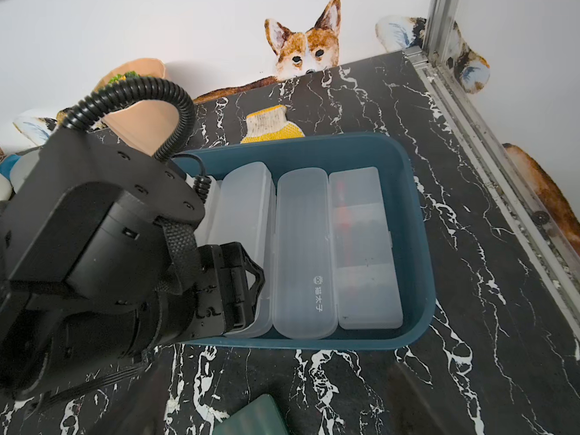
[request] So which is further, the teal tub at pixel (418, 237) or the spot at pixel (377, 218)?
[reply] spot at pixel (377, 218)
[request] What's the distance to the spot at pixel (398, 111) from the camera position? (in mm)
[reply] 496
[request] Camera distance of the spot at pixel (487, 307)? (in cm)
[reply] 32.9
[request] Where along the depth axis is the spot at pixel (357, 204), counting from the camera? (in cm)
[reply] 38.1
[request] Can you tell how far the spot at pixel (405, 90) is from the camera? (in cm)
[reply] 51.8
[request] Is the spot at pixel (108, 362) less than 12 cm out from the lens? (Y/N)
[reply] N
